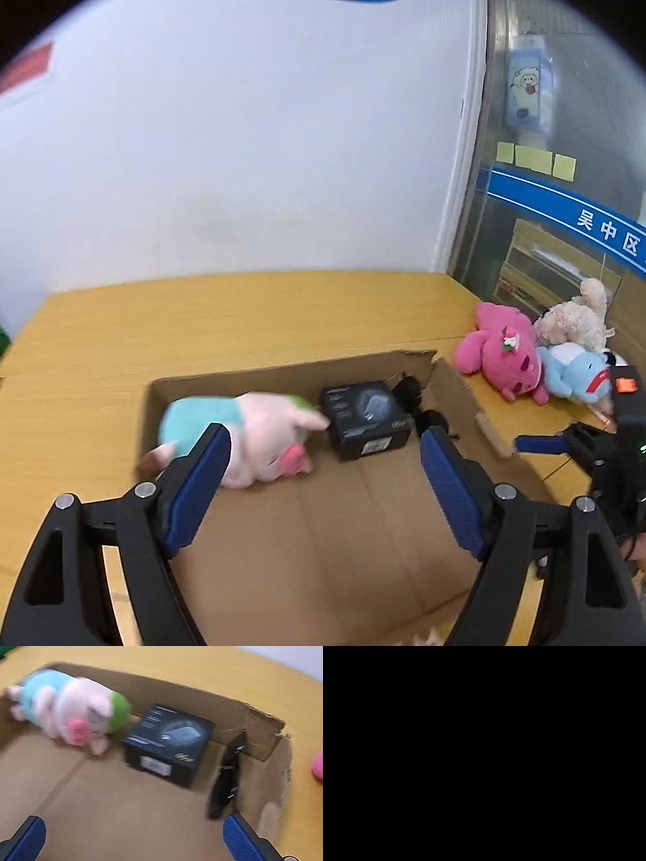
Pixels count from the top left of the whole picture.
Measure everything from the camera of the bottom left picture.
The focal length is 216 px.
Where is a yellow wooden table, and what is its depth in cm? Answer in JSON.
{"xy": [168, 647], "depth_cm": 60.4}
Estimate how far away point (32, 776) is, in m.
0.29
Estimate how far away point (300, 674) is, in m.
0.53
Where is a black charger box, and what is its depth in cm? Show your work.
Location: (168, 743)
Opposite edges: (130, 728), (203, 756)
Size in the image = sqrt((203 - 130)^2 + (756 - 728)^2) = 78 px
Actual size: about 10.0 cm
Distance from the camera = focal length * actual size / size in the image = 216 * 10.0 / 78 = 27.7 cm
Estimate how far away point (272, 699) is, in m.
0.42
